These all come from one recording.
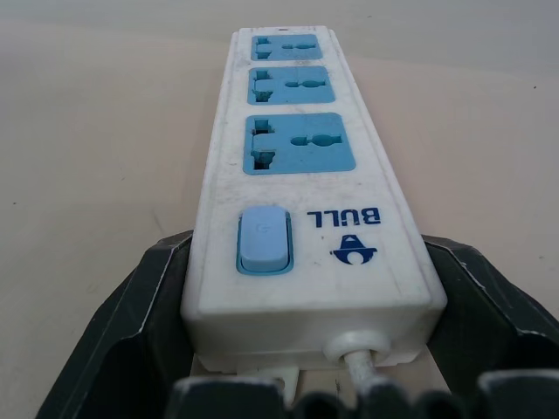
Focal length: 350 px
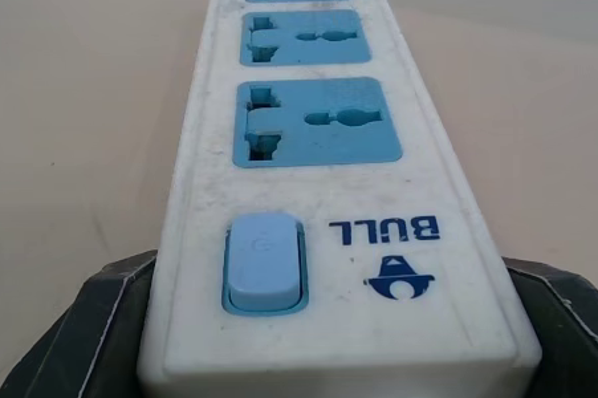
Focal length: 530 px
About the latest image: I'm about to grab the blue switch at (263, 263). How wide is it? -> Approx. 11 millimetres.
